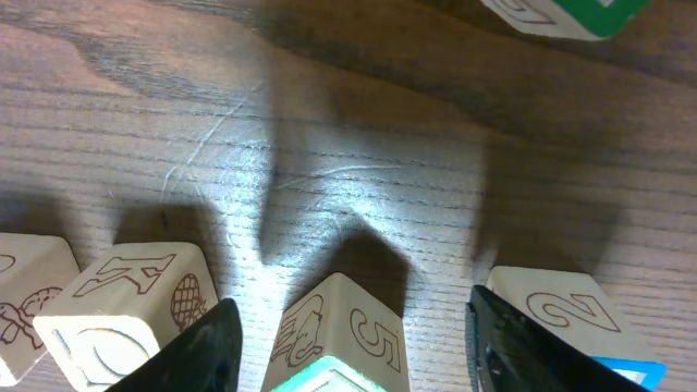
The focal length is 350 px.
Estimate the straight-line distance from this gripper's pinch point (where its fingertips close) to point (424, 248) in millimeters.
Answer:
31

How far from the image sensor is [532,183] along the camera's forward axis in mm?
92

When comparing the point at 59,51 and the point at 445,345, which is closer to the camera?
the point at 59,51

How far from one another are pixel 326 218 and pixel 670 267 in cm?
10.0

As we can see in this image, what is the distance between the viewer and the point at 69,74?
8.7 cm

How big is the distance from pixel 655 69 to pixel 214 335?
115 millimetres

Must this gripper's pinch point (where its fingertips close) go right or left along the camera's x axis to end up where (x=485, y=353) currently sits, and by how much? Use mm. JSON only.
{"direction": "right", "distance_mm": 35}

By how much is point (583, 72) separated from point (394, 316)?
0.084 metres

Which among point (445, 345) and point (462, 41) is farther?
point (445, 345)

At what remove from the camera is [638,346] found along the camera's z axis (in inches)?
3.15

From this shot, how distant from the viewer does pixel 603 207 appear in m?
0.094

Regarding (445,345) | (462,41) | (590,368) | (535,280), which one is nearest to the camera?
(590,368)

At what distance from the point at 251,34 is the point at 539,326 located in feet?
0.288

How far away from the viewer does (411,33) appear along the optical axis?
0.256ft

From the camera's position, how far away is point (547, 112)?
0.275 ft

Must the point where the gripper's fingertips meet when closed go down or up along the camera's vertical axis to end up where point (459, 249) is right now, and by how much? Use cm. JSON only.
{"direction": "up", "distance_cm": 1.9}

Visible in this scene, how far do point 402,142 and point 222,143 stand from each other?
47 millimetres

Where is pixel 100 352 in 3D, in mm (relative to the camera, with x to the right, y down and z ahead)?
(-62, 40, 88)

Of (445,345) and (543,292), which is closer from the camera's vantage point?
(543,292)

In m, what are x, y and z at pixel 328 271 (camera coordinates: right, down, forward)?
(-0.005, 0.024, 0.110)

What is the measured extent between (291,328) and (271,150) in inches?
2.07

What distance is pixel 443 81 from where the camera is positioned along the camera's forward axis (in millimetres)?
82

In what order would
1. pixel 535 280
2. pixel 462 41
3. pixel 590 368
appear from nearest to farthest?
pixel 590 368 → pixel 462 41 → pixel 535 280

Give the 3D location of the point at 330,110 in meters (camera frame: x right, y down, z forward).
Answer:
(-0.004, -0.021, 0.087)

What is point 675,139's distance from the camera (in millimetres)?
85

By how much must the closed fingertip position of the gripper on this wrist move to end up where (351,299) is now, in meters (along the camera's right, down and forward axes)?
(0.002, -0.004, 0.008)

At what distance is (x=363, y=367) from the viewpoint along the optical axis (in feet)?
0.287
